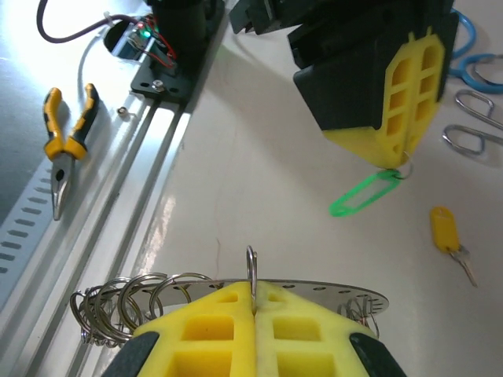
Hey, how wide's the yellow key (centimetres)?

2 centimeters

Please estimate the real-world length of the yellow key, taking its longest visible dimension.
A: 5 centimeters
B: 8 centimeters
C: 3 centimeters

A

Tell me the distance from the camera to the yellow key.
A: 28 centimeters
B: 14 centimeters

A

